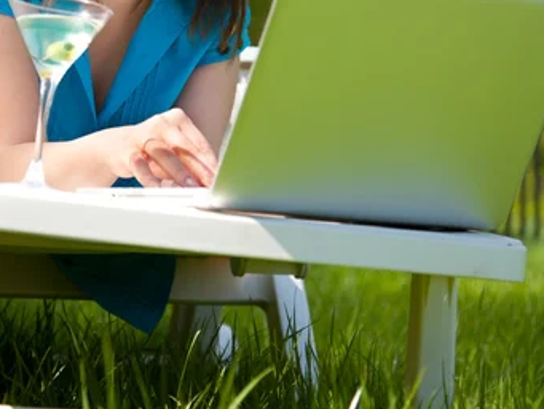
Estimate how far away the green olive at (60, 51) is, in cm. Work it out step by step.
Opposite edges: (46, 50), (75, 50)
Physical span ≈ 4.5 cm
Span in pixels = 75 − 46 = 29 px
Focal length ≈ 1210 px
Distance = focal length × physical span ÷ span in pixels = 1210 × 4.5 ÷ 29 = 187.8 cm
